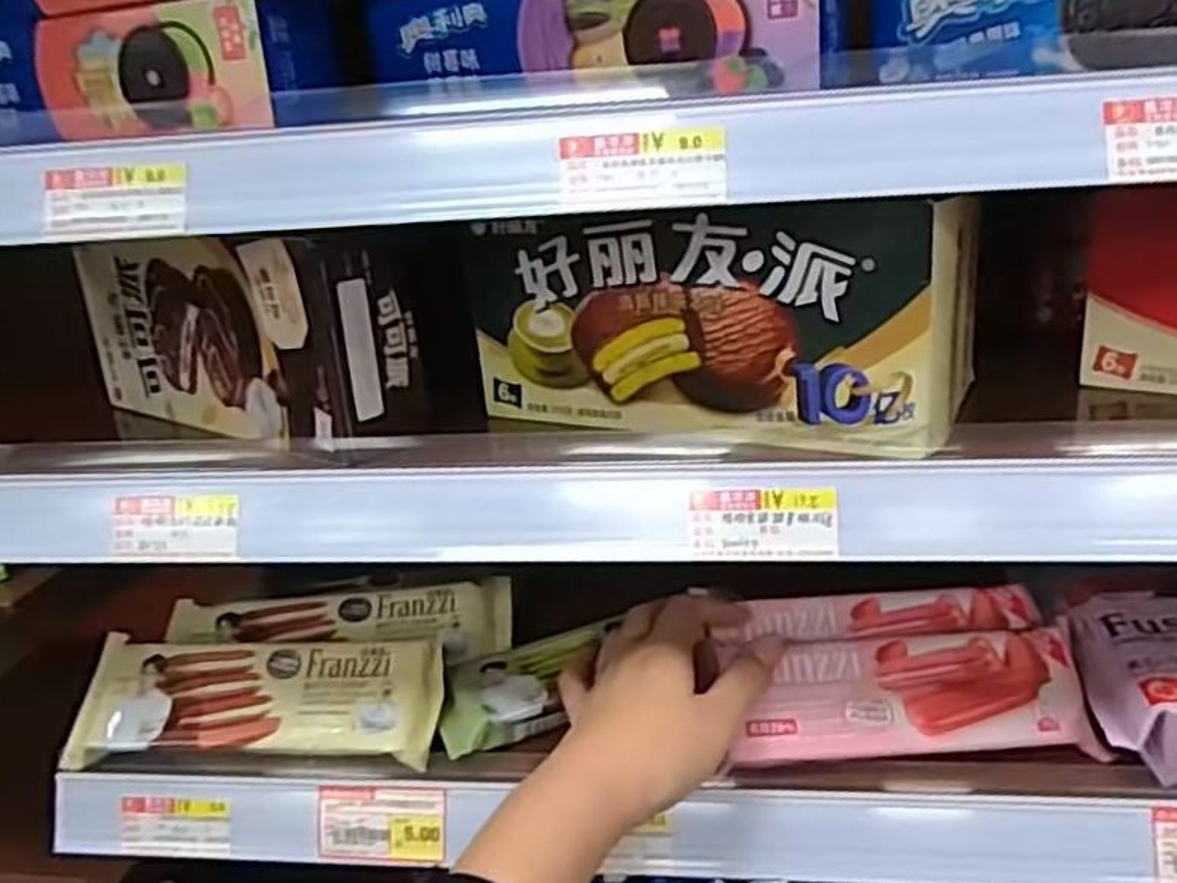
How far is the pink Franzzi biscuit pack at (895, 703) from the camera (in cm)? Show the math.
Edges: (729, 763), (1106, 753)
Real size: about 19.9 cm
Size in the image = sqrt((1106 - 729)^2 + (763 - 753)^2) = 377 px
Focal length: about 930 px
Distance = focal length * real size / size in the image = 930 * 19.9 / 377 = 49.1 cm
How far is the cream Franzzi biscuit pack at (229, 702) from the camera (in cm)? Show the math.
Edges: (83, 702), (443, 702)
Real size: about 20.0 cm
Size in the image = 443 - 83 = 360 px
Distance = focal length * real size / size in the image = 930 * 20.0 / 360 = 51.7 cm
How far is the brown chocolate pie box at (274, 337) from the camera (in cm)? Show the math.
Edges: (94, 342), (418, 335)
Real size: about 17.0 cm
Size in the image = sqrt((418 - 94)^2 + (342 - 335)^2) = 324 px
Distance = focal length * real size / size in the image = 930 * 17.0 / 324 = 48.8 cm
